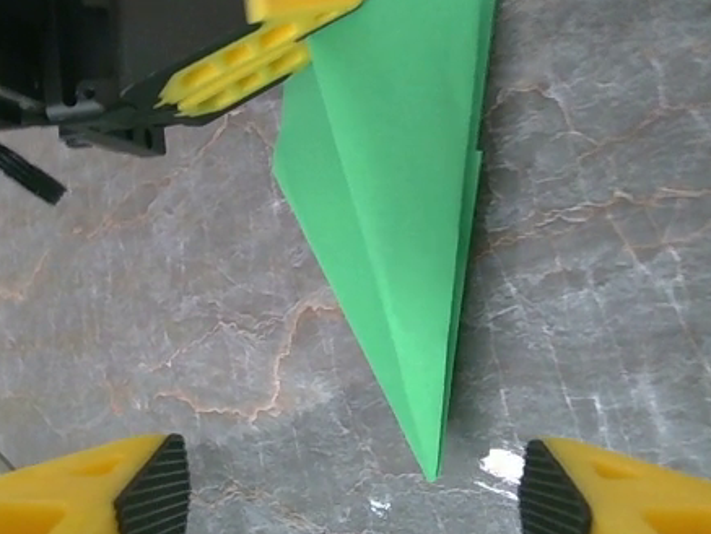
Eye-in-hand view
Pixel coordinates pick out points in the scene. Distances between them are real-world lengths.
The segment joining the spot at (623, 398) and the spot at (100, 87) has a length of 15.0 cm.
The segment joining the spot at (615, 484) and the spot at (145, 30) has a length of 13.7 cm.
Of the spot at (623, 398) and the spot at (376, 352), the one farther from the camera is the spot at (376, 352).
In the real scene, the spot at (376, 352) and the spot at (440, 474) are separated by 4.1 cm, point to point.
The depth of the spot at (100, 87) is 15.5 cm.
From the viewpoint of this photo, the spot at (440, 474) is 19.6 cm away.
The range from the camera to the spot at (436, 471) is 18.4 cm.
The camera depth at the spot at (145, 30) is 14.9 cm.
